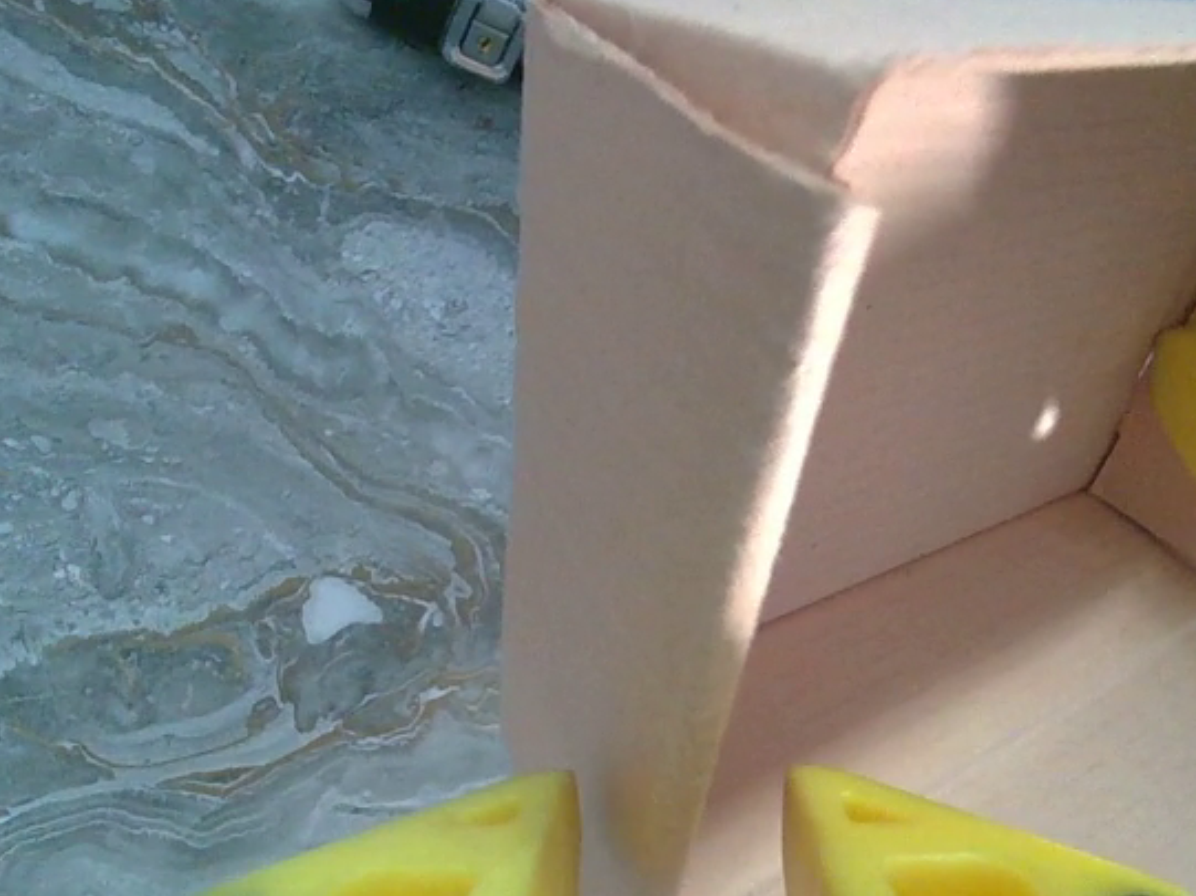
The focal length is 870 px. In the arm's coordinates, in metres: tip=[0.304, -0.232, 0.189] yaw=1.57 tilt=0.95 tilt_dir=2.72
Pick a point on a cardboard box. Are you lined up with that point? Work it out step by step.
Cardboard box: at (858, 509)
Going straight down, the gripper lands at: (677, 816)
Error right in the image ≈ 0.051 m
Error up in the image ≈ 0.053 m
Image right, in the arm's axes = (cos(yaw), sin(yaw)) = (cos(1.57), sin(1.57)) = (0.001, 1.000)
Image up, in the arm's axes = (-sin(yaw), cos(yaw)) = (-1.000, 0.001)
Move = error right × image right + error up × image up = 0.051 × (0.001, 1.000) + 0.053 × (-1.000, 0.001) = (-0.053, 0.051) m
New position = tip + move = (0.304, -0.232) + (-0.053, 0.051) = (0.251, -0.181) m
Distance to move = √((-0.053)² + 0.051²) = 0.074 m
Lined up (within 0.02 m)? 0.074 ≥ 0.02, so no
